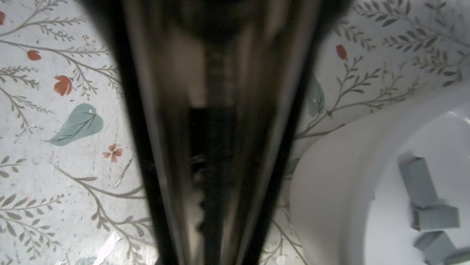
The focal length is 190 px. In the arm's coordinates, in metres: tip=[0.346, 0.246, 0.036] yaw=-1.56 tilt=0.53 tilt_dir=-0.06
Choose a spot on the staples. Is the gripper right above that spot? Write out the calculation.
Staples: at (419, 184)
Going straight down, the gripper lands at: (204, 220)
Gap right in the image ≈ 0.141 m
Gap up in the image ≈ 0.020 m
Image right, in the arm's axes = (cos(yaw), sin(yaw)) = (cos(-1.56), sin(-1.56)) = (0.011, -1.000)
Image up, in the arm's axes = (-sin(yaw), cos(yaw)) = (1.000, 0.011)
Move = gap right * image right + gap up * image up = 0.141 * (0.011, -1.000) + 0.020 * (1.000, 0.011) = (0.022, -0.141) m
New position = tip + move = (0.346, 0.246) + (0.022, -0.141) = (0.368, 0.105) m
Distance to move = sqrt(0.022^2 + (-0.141)^2) = 0.143 m
Lined up (within 0.02 m)? 0.143 >= 0.02, so no
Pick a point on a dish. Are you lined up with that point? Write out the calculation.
Dish: at (324, 191)
Going straight down, the gripper lands at: (204, 220)
Gap right in the image ≈ 0.048 m
Gap up in the image ≈ 0.027 m
Image right, in the arm's axes = (cos(yaw), sin(yaw)) = (cos(-1.56), sin(-1.56)) = (0.011, -1.000)
Image up, in the arm's axes = (-sin(yaw), cos(yaw)) = (1.000, 0.011)
Move = gap right * image right + gap up * image up = 0.048 * (0.011, -1.000) + 0.027 * (1.000, 0.011) = (0.028, -0.048) m
New position = tip + move = (0.346, 0.246) + (0.028, -0.048) = (0.374, 0.198) m
Distance to move = sqrt(0.028^2 + (-0.048)^2) = 0.056 m
Lined up (within 0.02 m)? 0.056 >= 0.02, so no
